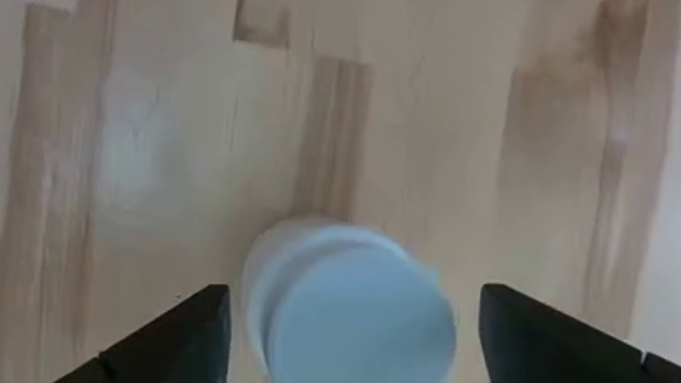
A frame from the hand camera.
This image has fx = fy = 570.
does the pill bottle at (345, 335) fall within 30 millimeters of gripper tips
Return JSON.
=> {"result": true}
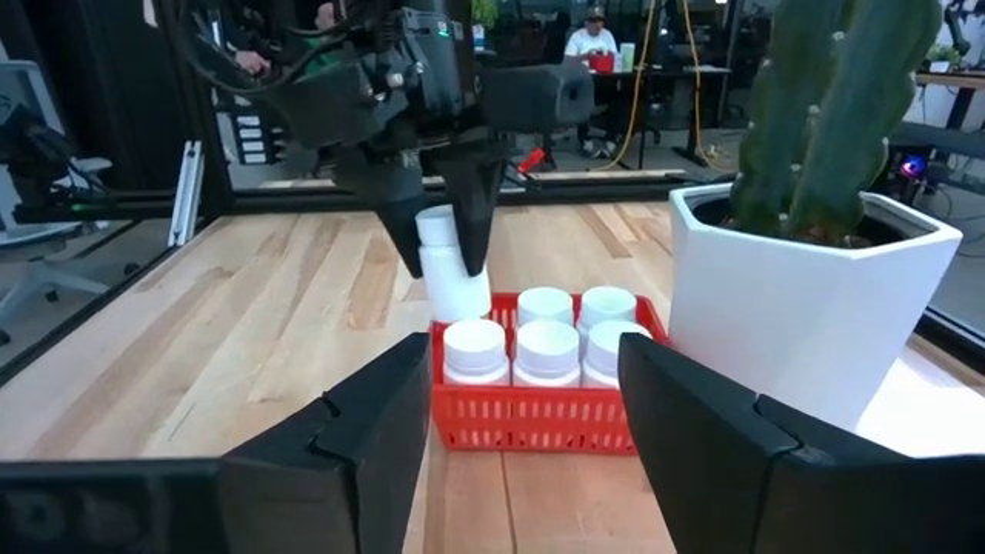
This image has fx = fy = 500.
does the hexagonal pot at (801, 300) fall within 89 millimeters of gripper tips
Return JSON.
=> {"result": false}
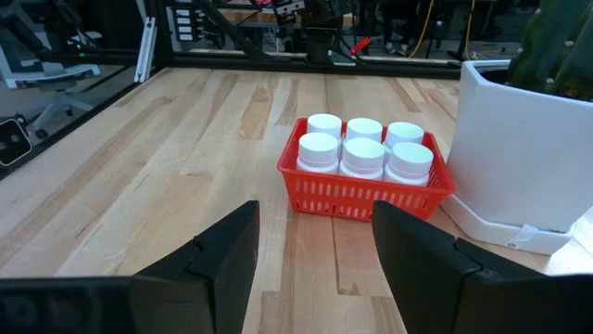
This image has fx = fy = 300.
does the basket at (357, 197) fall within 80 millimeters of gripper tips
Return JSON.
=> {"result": false}
